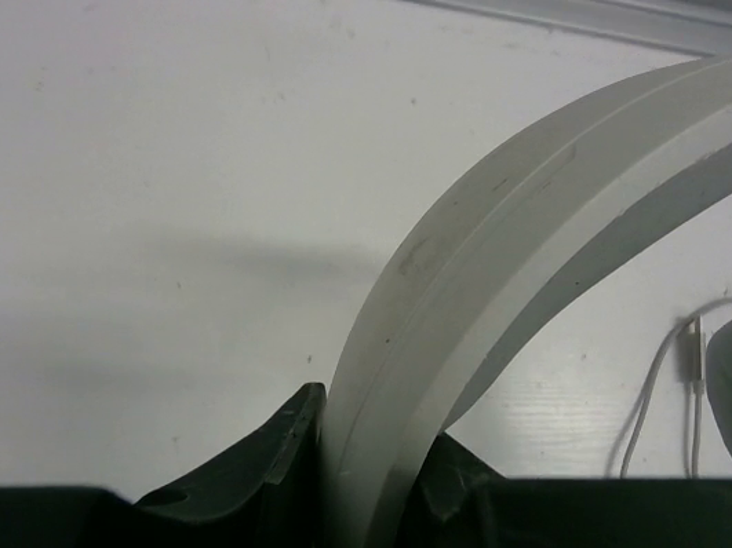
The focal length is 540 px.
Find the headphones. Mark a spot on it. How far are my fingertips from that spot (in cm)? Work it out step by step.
Where the fingertips would meet: pixel (353, 391), depth ≈ 14.9 cm
Headphones: pixel (587, 186), depth ≈ 7.7 cm
Forward = object depth − fingertip depth = 7.7 − 14.9 = -7.2 cm
Right of the fingertips ≈ 3.7 cm
Down from the fingertips ≈ -3.8 cm
Total distance = √(forward² + right² + down²) = √((-7.2)² + 3.7² + (-3.8)²) = 8.9 cm
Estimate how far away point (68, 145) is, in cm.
32.3
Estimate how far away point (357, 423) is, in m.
0.089
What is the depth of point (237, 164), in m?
0.338
